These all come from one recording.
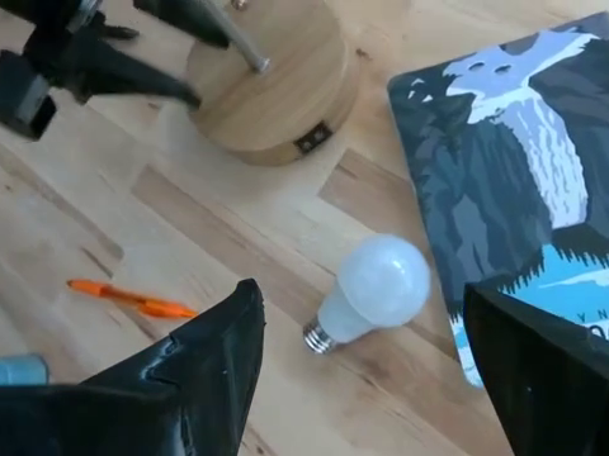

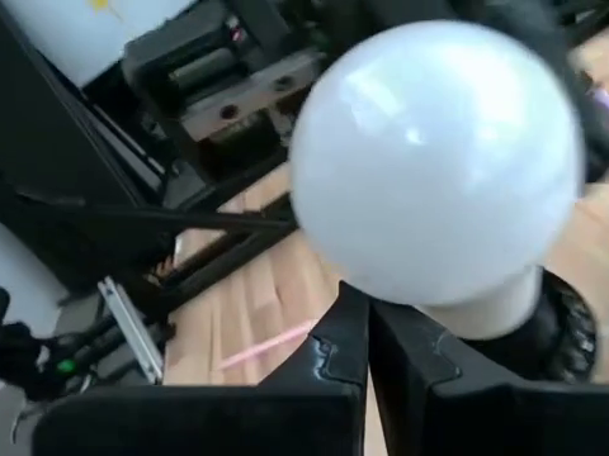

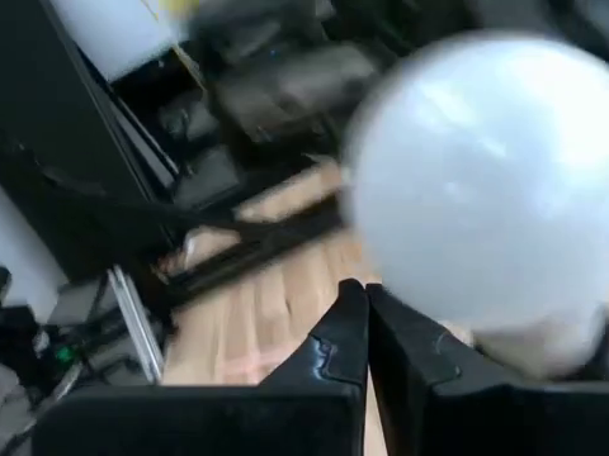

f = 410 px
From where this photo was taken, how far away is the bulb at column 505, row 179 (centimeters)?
6.8
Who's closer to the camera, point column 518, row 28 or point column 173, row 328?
point column 518, row 28
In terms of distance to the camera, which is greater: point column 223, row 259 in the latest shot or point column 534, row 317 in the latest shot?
point column 223, row 259 in the latest shot
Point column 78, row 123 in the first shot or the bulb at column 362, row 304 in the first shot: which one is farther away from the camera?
point column 78, row 123 in the first shot
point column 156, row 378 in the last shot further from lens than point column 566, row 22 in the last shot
yes
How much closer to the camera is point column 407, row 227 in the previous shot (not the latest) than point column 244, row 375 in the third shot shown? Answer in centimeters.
35.9
